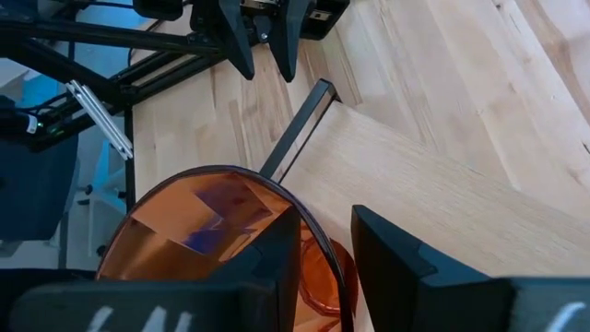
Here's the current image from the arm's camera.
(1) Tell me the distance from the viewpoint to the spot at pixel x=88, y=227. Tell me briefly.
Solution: The spot at pixel x=88, y=227 sits 165.0 centimeters from the camera.
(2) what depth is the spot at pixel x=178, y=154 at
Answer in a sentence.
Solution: Relative to the camera, the spot at pixel x=178, y=154 sits at a depth of 51.5 centimeters.
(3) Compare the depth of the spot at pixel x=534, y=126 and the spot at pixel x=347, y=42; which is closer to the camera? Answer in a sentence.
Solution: Of the spot at pixel x=347, y=42 and the spot at pixel x=534, y=126, the one nearer the lens is the spot at pixel x=534, y=126.
